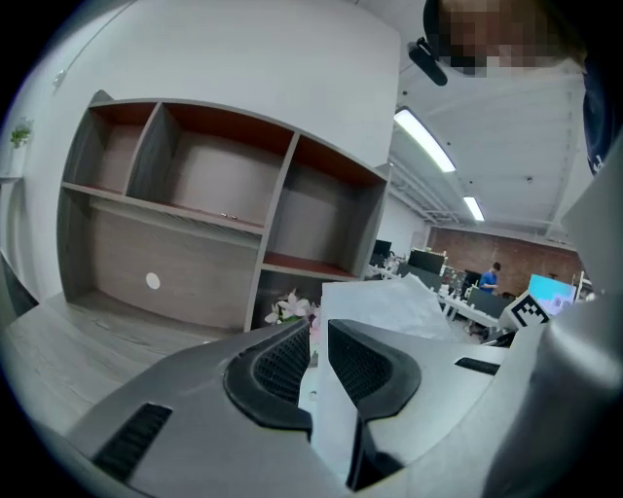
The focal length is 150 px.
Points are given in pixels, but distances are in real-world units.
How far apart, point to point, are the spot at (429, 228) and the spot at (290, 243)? Roughly 511 cm.
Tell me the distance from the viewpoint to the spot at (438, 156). That's 124 cm.
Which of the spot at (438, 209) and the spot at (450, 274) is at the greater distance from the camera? That's the spot at (438, 209).
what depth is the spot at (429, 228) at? Approximately 391 cm.
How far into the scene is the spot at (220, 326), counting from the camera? Approximately 38 cm.
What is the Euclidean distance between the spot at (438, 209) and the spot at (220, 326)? roughly 454 cm
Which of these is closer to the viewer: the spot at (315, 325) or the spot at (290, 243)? The spot at (315, 325) is nearer the lens.
